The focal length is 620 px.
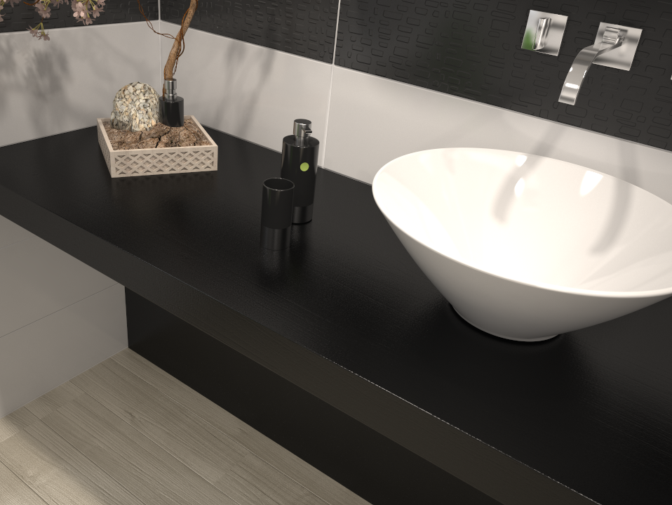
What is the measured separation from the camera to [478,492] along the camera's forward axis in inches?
60.4

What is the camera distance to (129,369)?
2.16m

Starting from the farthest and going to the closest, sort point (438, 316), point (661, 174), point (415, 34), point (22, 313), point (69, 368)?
point (69, 368) → point (22, 313) → point (415, 34) → point (661, 174) → point (438, 316)

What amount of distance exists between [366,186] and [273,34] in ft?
1.56

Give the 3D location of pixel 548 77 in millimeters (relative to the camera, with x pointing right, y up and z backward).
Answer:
(440, 361, -1275)

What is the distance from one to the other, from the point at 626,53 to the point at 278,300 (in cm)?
80

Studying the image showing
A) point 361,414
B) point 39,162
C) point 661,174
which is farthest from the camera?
point 39,162

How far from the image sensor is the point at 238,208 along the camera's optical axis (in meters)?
1.42

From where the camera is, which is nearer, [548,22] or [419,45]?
[548,22]

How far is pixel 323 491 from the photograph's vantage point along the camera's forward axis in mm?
1803

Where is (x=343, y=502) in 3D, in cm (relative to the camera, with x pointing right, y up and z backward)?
(2, -70, -178)

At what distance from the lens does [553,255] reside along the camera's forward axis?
122cm

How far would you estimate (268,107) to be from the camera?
1.73 meters

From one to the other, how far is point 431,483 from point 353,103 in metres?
0.99

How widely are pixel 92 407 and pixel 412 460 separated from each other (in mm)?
1041

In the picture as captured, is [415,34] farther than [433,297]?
Yes

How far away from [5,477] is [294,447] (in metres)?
0.80

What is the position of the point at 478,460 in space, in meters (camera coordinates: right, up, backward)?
(0.20, -0.29, -0.88)

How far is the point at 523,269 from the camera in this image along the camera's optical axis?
1238mm

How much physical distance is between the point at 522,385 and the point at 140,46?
1.47m

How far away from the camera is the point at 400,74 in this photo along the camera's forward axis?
1464mm

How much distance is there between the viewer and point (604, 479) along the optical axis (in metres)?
0.83

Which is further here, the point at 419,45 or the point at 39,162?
the point at 39,162
